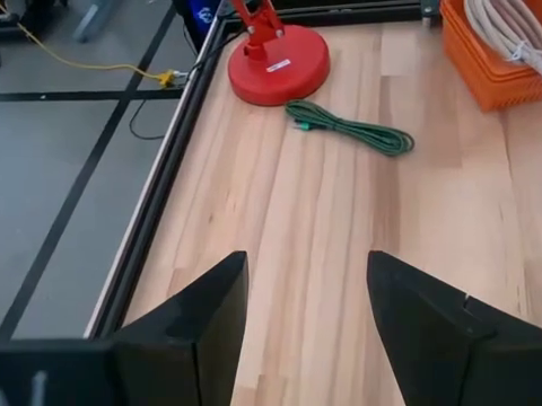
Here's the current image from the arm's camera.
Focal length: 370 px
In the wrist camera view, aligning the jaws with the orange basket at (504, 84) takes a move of 22.9 cm right and 4.6 cm up.
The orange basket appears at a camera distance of 38.4 cm.
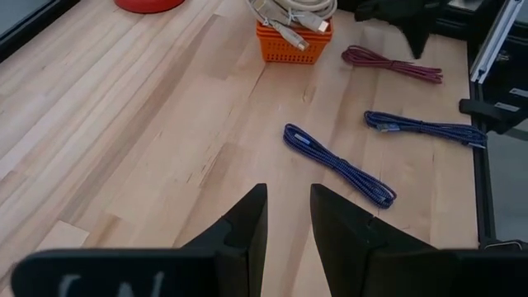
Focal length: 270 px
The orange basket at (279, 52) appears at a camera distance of 42.6 cm.
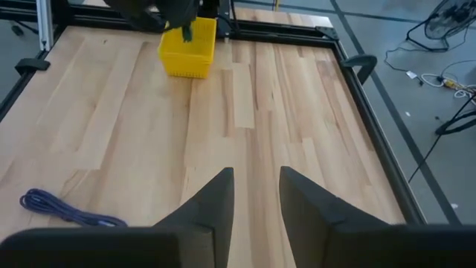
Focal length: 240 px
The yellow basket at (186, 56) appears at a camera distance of 49.8 cm.
